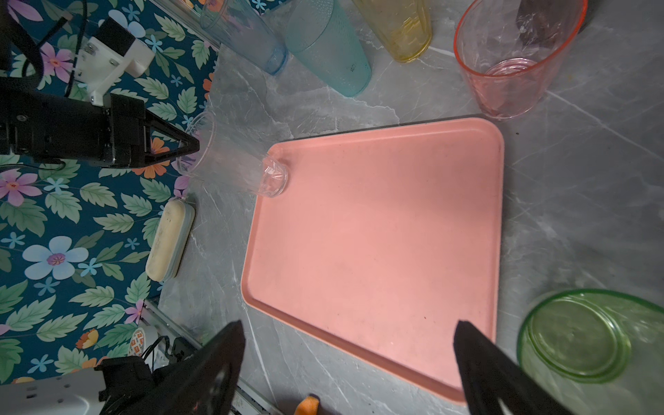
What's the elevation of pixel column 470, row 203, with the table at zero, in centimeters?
Approximately 0.0 cm
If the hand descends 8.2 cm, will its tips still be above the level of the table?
Yes
